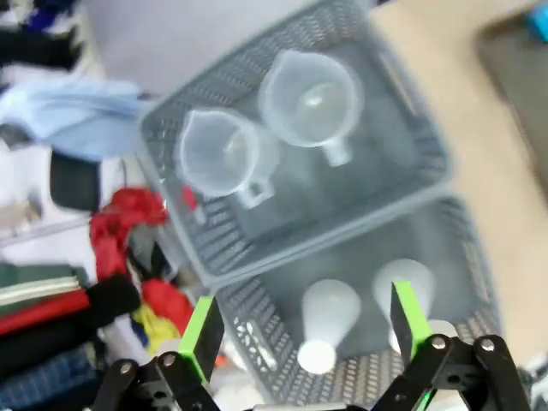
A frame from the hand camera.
What's the range from the camera to the spot at x=494, y=62 in centimetres? No need to be exact. Just the number. 31
Which is the more distant of the spot at x=188, y=392 and the spot at x=187, y=24? spot at x=187, y=24
Along the viewing direction, how far away is the spot at x=511, y=320 in centimetres? No need to be exact. Just the number. 36
Out of the spot at x=82, y=179 and the spot at x=521, y=142, which one is the farther away? spot at x=82, y=179
At what distance from the camera does the spot at x=282, y=164 appear in centimetres? No need to be exact. Just the number. 43
How distant is the spot at x=187, y=24 from the spot at x=82, y=179 in centimetres? No need to be exact. Just the number. 96
Report the point-to-point distance between the spot at x=188, y=392 and the spot at x=494, y=62. I need it in centimetres. No need to be exact. Just the number. 48
